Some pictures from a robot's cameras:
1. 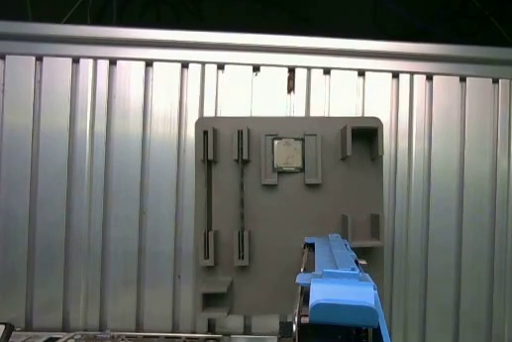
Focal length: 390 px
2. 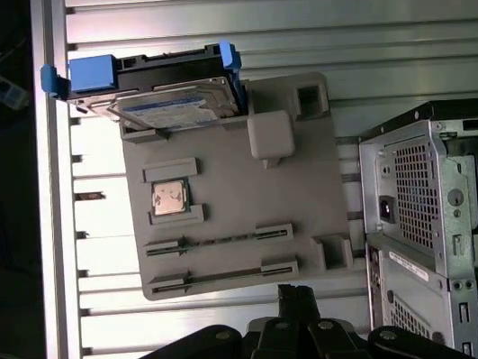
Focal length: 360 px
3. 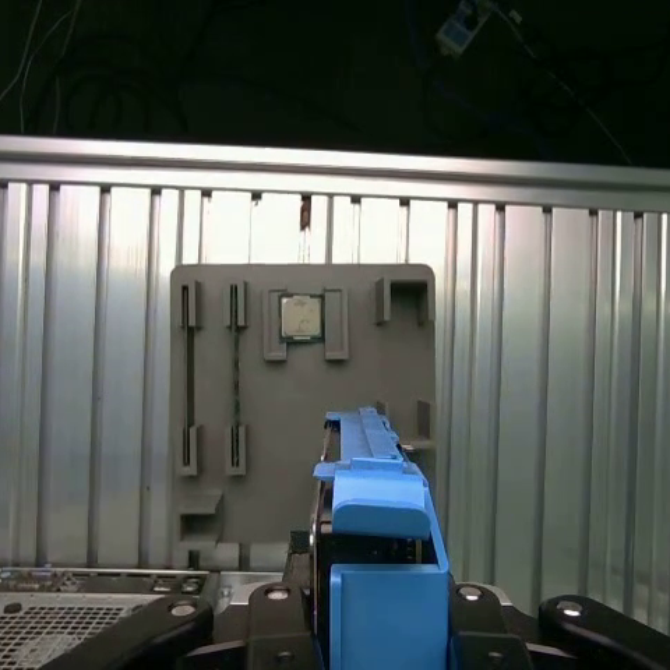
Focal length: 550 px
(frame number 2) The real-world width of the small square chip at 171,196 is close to 0.034m.
